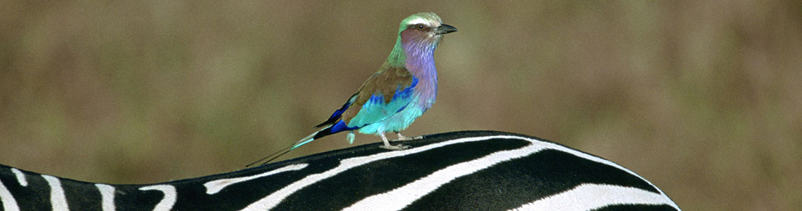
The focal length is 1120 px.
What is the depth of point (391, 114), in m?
1.477
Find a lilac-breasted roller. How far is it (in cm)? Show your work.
Position in the image: (394, 86)
Edge pixels: (293, 148), (445, 25)
Apparent size = sqrt((445 - 293)^2 + (148 - 25)^2) = 196 px
Physical size ≈ 26.0 cm
Depth = focal length * physical size / apparent size = 1120 * 26.0 / 196 = 148.6 cm
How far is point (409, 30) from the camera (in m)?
1.480
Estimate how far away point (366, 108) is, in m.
1.479
